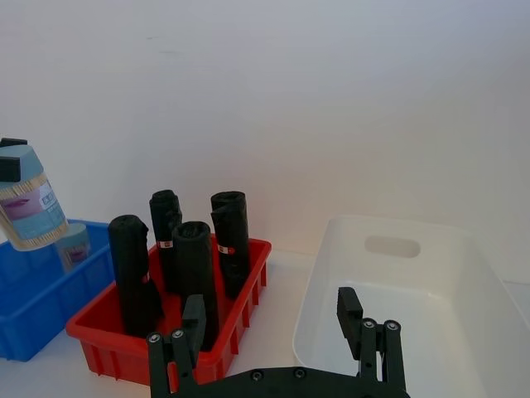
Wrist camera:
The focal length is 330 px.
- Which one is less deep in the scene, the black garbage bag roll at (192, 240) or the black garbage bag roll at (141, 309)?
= black garbage bag roll at (192, 240)
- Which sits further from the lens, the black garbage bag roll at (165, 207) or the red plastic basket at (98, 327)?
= black garbage bag roll
